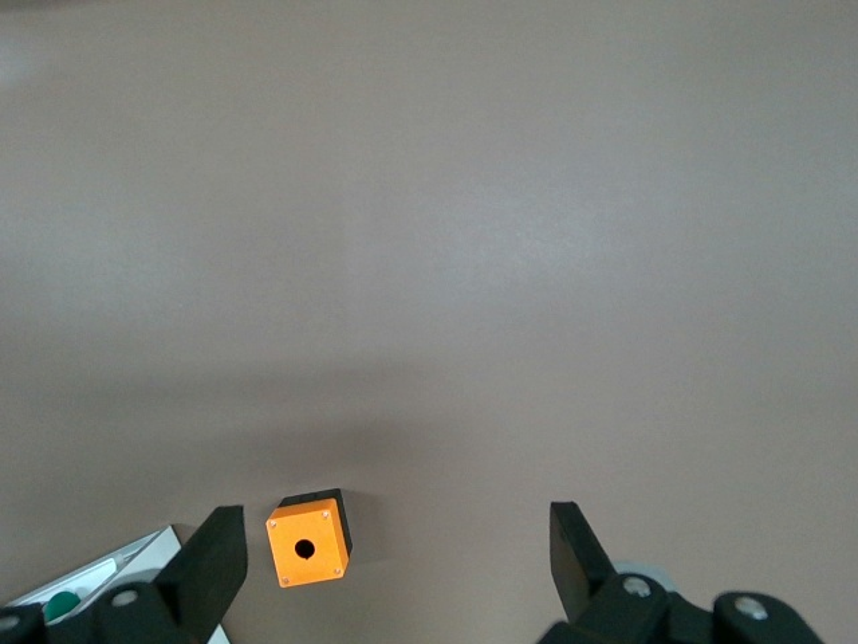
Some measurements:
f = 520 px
[request] Quick one: fingertip distance to the orange box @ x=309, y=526?
[A] 44 cm [B] 13 cm [C] 24 cm [D] 83 cm
[reply] A
